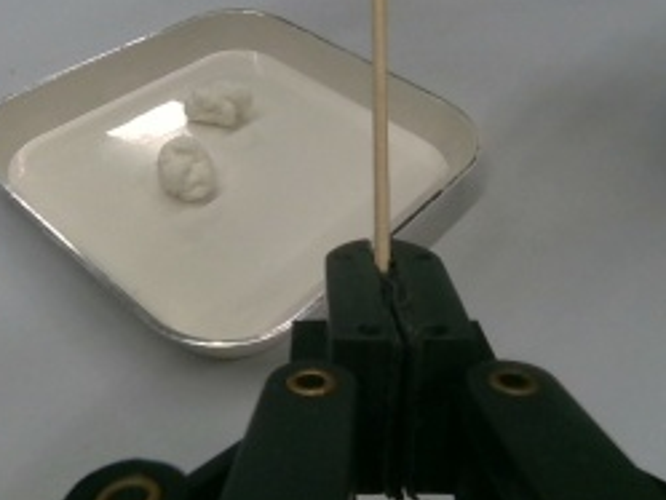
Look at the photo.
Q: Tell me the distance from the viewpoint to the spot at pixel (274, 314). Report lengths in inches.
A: 7.3 in, roughly.
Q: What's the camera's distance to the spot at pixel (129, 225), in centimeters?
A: Maybe 20.3 cm.
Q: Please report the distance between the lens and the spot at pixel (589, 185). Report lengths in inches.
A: Estimated at 9.5 in.
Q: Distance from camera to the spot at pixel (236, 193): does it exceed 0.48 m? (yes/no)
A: No
